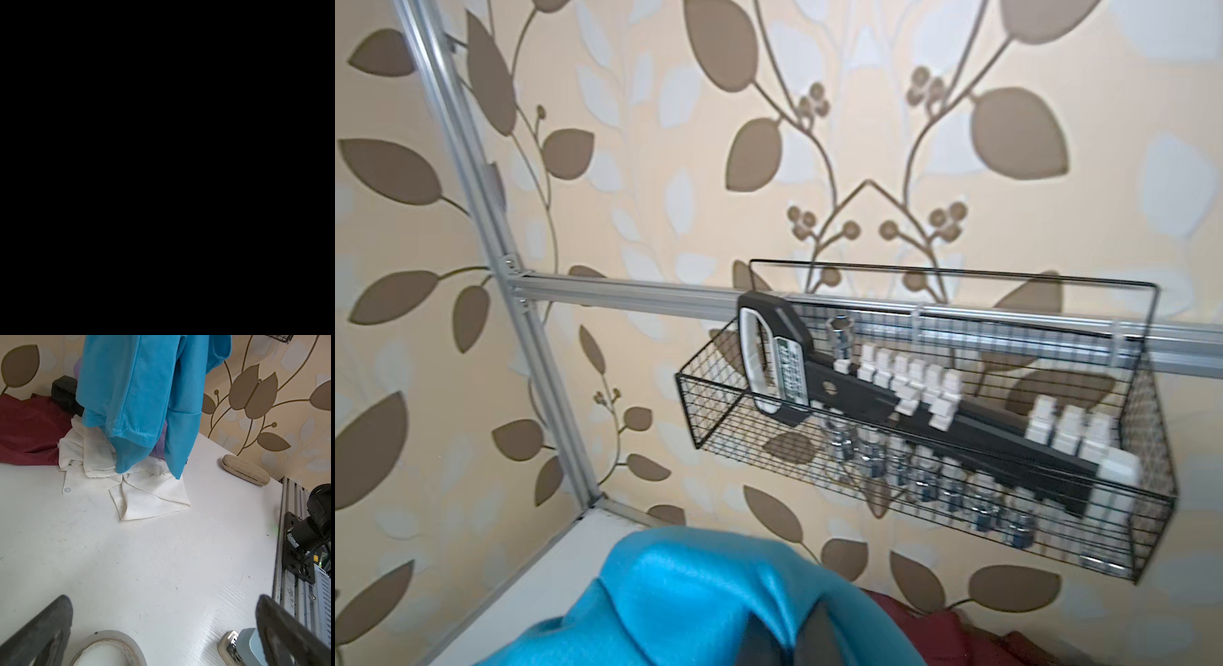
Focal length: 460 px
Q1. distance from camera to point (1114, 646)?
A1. 20 inches

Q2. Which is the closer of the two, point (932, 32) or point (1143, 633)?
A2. Point (932, 32)

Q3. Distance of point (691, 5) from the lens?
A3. 19 inches

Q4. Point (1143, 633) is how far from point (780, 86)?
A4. 26 inches

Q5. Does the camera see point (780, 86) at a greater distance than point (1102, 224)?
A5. Yes

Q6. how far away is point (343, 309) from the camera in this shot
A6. 24 inches

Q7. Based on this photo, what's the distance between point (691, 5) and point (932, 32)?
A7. 10 inches

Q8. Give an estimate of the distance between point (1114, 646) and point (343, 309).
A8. 40 inches

